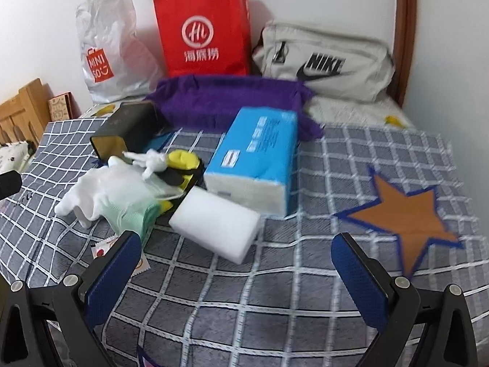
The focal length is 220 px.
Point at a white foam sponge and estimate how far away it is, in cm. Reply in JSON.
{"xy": [220, 225], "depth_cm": 20.8}
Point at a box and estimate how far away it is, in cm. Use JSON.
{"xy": [249, 169], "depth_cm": 23.2}
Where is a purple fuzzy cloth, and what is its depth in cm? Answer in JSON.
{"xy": [198, 102], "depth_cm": 49.2}
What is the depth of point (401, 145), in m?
0.32
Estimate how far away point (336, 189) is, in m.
0.27
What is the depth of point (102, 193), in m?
0.24
